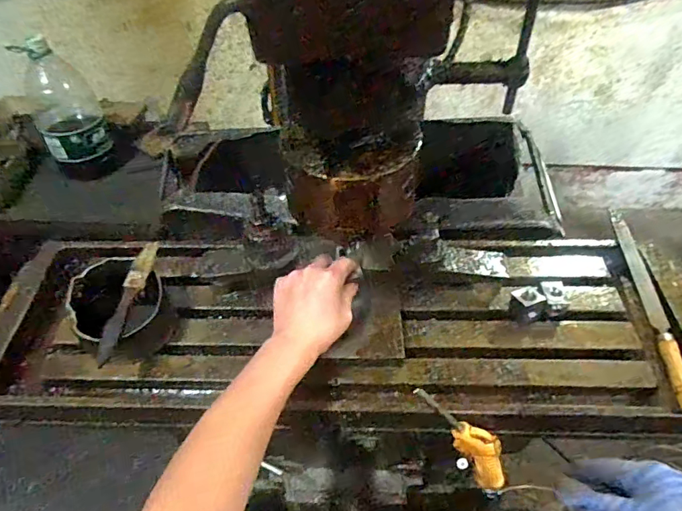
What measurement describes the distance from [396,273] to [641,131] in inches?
64.86

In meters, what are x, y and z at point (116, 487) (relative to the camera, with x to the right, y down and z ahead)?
(-0.250, 0.258, 0.511)

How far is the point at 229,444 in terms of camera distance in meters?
0.328

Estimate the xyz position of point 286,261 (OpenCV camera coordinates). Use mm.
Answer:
(-63, 8, 550)

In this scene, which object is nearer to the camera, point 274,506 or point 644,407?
point 644,407

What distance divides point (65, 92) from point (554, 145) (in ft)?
5.301

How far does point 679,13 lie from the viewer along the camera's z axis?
1.478 meters

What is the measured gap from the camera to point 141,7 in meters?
1.584

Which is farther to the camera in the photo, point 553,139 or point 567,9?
point 553,139

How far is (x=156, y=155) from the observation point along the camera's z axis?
1.508 m

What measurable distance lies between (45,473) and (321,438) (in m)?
0.313

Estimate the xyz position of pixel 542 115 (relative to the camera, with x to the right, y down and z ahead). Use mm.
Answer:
(694, -480, 1761)

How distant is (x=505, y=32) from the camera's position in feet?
4.981

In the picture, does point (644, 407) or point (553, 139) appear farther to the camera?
point (553, 139)

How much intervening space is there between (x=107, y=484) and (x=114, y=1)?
1.593 m

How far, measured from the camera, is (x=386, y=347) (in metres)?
0.512

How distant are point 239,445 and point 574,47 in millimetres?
1633

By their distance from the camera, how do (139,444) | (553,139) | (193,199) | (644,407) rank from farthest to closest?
(553,139) > (193,199) > (139,444) > (644,407)

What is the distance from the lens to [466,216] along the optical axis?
62.2 cm

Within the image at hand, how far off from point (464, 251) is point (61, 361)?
1.537 feet

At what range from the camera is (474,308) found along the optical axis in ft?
1.858

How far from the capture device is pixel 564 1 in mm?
1467

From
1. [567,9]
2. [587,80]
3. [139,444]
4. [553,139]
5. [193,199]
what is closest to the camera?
[139,444]
